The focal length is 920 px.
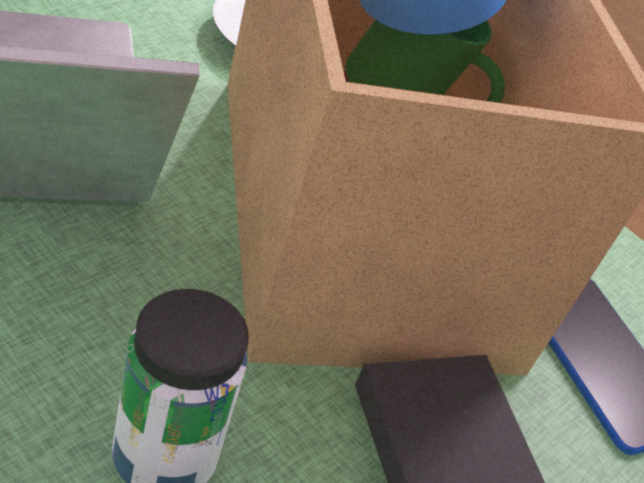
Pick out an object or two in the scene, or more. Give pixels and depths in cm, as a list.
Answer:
- phone (619, 377): 65.6 cm
- jar (179, 387): 44.2 cm

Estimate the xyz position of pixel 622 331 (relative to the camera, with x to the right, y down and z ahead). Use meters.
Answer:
(0.228, 0.068, 0.691)

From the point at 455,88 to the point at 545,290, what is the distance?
0.908 feet

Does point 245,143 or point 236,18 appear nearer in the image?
point 245,143

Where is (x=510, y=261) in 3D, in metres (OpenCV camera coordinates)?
(0.115, 0.012, 0.555)

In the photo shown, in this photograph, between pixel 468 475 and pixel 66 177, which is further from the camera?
pixel 66 177

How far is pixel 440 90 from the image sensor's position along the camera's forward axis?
67.6 cm

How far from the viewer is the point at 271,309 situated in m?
0.561

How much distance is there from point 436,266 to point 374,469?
131 millimetres

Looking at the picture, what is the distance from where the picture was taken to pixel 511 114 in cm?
47.1

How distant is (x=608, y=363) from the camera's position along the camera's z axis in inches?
26.12

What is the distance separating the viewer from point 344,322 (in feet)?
1.900

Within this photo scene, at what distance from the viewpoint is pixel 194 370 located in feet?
1.433

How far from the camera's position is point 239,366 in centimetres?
45.9

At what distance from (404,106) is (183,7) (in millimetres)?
473

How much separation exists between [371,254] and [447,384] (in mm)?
114

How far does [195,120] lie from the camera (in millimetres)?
758

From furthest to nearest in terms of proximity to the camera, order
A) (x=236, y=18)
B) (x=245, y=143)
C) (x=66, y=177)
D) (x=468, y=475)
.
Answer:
(x=236, y=18) → (x=245, y=143) → (x=66, y=177) → (x=468, y=475)
